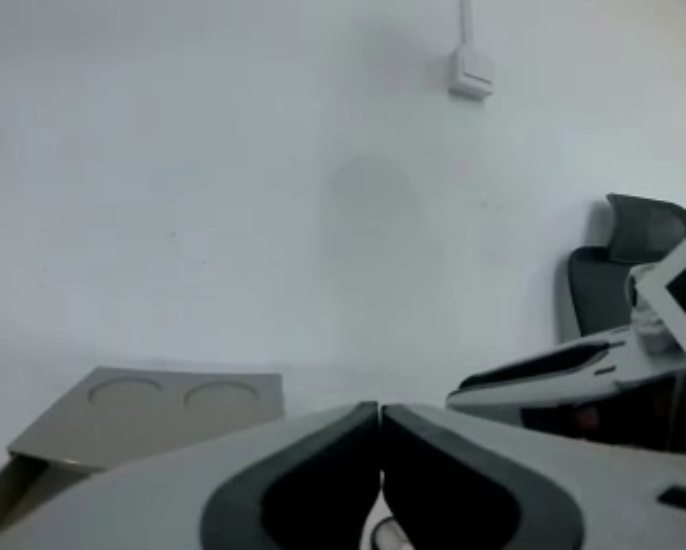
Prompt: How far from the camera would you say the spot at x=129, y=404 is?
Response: About 28.3 cm

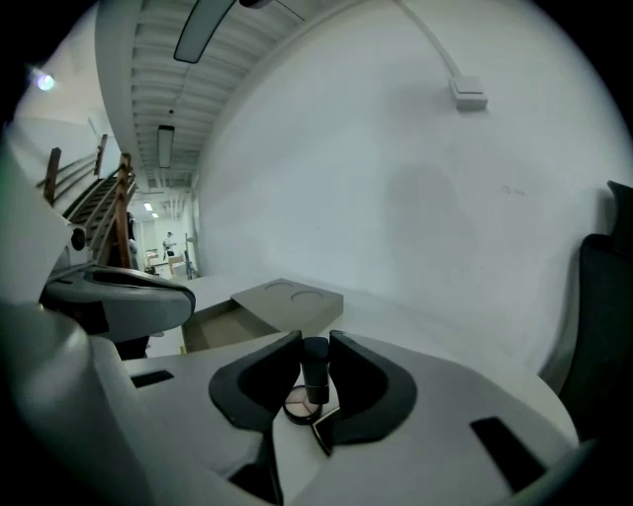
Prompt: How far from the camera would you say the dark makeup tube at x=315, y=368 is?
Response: About 8.8 cm

